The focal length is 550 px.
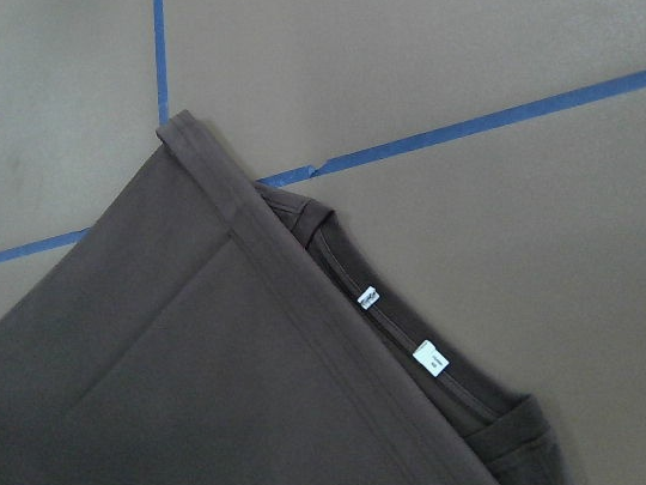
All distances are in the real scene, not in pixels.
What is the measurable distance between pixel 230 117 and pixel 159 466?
0.861 ft

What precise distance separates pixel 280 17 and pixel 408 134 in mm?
150

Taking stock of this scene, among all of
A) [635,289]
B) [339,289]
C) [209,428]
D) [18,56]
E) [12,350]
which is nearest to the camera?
[635,289]

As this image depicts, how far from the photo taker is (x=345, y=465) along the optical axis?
13.42 inches

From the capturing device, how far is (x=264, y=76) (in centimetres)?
42.3

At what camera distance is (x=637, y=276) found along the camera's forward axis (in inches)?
11.66

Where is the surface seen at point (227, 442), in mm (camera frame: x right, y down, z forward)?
(-65, 137, 382)

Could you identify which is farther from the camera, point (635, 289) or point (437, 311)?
point (437, 311)

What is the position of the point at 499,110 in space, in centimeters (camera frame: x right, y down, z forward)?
(11.0, -8.2, 34.3)

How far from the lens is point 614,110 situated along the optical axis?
0.315 meters

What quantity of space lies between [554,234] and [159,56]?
0.351 metres

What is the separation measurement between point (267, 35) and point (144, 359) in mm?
267

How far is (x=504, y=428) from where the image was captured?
1.013 ft

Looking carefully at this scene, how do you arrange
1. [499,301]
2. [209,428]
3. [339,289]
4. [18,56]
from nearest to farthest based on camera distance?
1. [499,301]
2. [339,289]
3. [209,428]
4. [18,56]

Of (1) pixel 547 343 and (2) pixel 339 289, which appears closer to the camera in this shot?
(1) pixel 547 343

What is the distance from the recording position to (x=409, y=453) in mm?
326

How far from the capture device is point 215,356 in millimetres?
400

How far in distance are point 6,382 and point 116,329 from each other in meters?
0.123

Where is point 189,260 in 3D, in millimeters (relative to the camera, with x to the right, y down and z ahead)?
(-100, 13, 419)

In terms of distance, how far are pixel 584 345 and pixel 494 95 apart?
0.524 ft

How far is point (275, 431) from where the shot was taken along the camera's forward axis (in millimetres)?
367

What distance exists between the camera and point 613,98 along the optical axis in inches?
12.46

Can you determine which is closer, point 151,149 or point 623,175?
point 623,175
